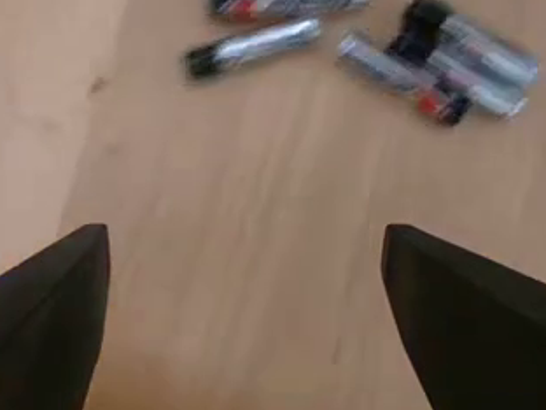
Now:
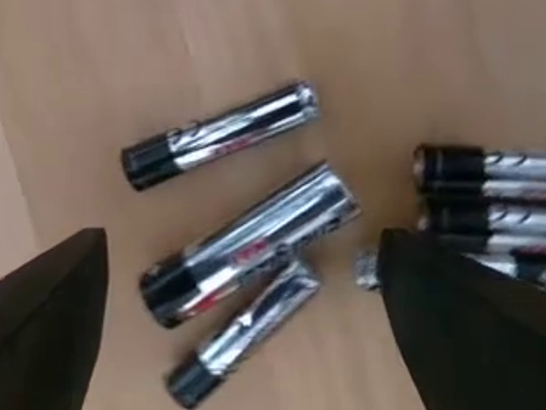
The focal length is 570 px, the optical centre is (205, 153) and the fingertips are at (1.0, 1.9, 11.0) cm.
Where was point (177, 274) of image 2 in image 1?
out of view
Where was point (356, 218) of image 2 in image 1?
[362, 6]
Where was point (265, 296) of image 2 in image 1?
[280, 29]
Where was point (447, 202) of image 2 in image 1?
[416, 28]
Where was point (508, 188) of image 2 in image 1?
[454, 35]
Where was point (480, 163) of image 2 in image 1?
[445, 14]
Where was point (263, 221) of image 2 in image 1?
out of view
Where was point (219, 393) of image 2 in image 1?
[210, 87]
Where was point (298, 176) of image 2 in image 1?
out of view
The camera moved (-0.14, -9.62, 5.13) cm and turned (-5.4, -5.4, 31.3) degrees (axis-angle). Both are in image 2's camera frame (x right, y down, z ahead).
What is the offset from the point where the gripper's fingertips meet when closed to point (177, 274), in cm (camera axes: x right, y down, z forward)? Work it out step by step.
Same point in image 1: out of view, so can't triangulate
Depth by eye ~ 11.8 cm
Right of the camera = (x - centre x) * depth / focal length = (177 - 205) * 11.8 / 570 = -0.6 cm
Down from the camera = (y - centre y) * depth / focal length = (274 - 153) * 11.8 / 570 = 2.5 cm
From the fingertips = (right, down, depth) - fingertips = (-0.6, 2.5, 11.8) - (1.0, 1.9, 11.0) = (-1.6, 0.6, 0.8) cm
Between the fingers? maybe
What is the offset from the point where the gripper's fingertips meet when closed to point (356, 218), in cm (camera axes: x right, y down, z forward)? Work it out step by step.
Same point in image 1: (362, 6)
Lens distortion: small
Corrected for the turn = (362, 6) rotated by (5.4, 5.4, -31.3) degrees = (304, -134)
Shift in y = -134 - 218 = -352 px
Pixels from centre = -134 - 153 = -287 px
Depth = (focal length * move down - pixels from centre * move ahead) / shift = (570 * (-9.62) - (-287) * 5.13) / (-352) = (-5483.4 - (-1472.31)) / (-352) = -4011.09 / (-352) = 11.4 cm
Right of the camera = (x - centre x) * depth / focal length = (356 - 205) * 11.4 / 570 = 3.0 cm
Down from the camera = (y - centre y) * depth / focal length = (218 - 153) * 11.4 / 570 = 1.3 cm
From the fingertips = (right, down, depth) - fingertips = (3.0, 1.3, 11.4) - (1.0, 1.9, 11.0) = (2.0, -0.6, 0.4) cm
Between the fingers? maybe
